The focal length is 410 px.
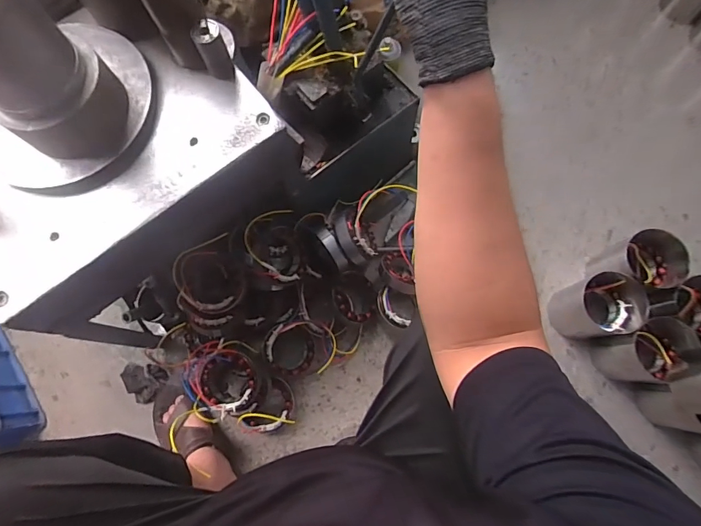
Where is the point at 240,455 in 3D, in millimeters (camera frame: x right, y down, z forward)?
(-236, 411, 881)

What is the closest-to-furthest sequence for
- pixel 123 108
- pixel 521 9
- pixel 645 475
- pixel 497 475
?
pixel 645 475 → pixel 497 475 → pixel 123 108 → pixel 521 9

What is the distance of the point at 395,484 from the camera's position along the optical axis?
355 millimetres

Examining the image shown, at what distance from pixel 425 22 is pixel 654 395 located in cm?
88.1

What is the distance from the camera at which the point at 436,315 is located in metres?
0.39

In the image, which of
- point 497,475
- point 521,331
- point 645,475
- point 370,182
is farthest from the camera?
point 370,182

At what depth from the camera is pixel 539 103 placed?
1.15 meters

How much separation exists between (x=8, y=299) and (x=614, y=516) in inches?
26.49

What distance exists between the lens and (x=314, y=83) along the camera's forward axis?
0.70 metres

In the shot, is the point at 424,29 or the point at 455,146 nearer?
the point at 424,29

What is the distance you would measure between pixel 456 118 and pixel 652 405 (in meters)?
0.85

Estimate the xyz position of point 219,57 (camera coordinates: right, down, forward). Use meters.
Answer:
(-0.184, -0.289, 0.581)

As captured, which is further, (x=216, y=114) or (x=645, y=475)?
(x=216, y=114)

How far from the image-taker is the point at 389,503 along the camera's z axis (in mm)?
329

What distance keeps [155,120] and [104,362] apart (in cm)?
61.3

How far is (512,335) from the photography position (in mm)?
360

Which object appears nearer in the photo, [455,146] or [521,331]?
[455,146]

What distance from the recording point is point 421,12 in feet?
0.93

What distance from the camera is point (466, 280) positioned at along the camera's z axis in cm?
35.5

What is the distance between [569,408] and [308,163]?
60.0 cm

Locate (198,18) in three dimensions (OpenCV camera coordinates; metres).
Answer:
(-0.198, -0.318, 0.538)

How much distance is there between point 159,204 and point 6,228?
0.21 metres

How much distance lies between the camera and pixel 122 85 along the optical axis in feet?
1.90
